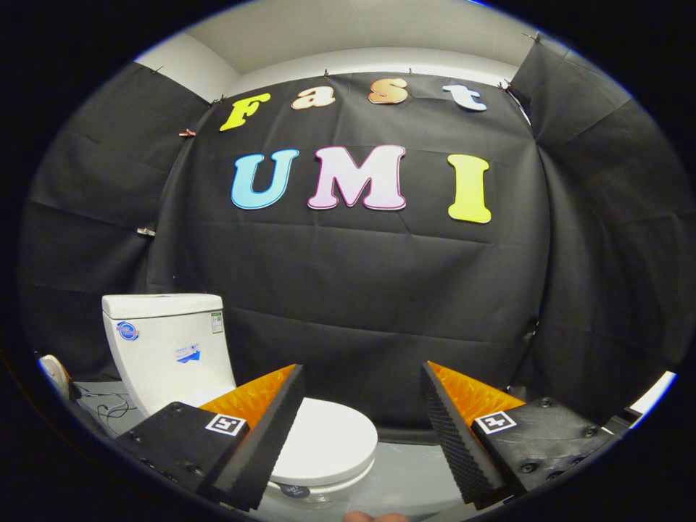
I need to know: is the black cloth wall seen at [366, 290] nearer the camera than the spot at pixel [249, 109] is? Reply YES or NO.
Answer:
YES
what depth is the spot at pixel [346, 114] at
Answer in centimeters.
Answer:
92.6 cm
Estimate how far from the lens the spot at pixel [206, 184] is. Answer in centimeters.
Answer:
104.4 cm
Tell me the distance from the camera to the spot at pixel [215, 257]. Answer in centimeters.
Answer:
92.9 cm
What's the camera's distance to the spot at pixel [246, 192], in centimeters?
Answer:
95.5 cm
camera to the spot at pixel [211, 180] longer than camera to the spot at pixel [354, 230]? Reply YES or NO.
Answer:
YES
Give an estimate of the distance between the black cloth wall seen at [366, 290] and the spot at pixel [249, 109]. Answer in centimeters.
Answer:
145.5 cm
